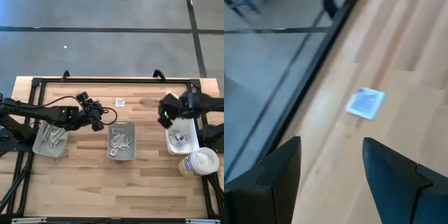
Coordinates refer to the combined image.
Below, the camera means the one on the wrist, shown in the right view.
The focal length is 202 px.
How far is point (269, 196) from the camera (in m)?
0.054
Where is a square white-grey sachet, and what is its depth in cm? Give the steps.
Position in the image: (366, 103)
Opposite edges: (360, 117), (370, 88)
Apparent size = sqrt((370 - 360)**2 + (117 - 88)**2) = 31 px
Real size ~ 5.2 cm
Distance from the camera = focal length * real size / apparent size = 202 * 5.2 / 31 = 33.9 cm
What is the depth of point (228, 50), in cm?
320.0
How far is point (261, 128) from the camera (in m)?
1.901
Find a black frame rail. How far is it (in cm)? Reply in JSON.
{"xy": [311, 76], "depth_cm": 41.4}
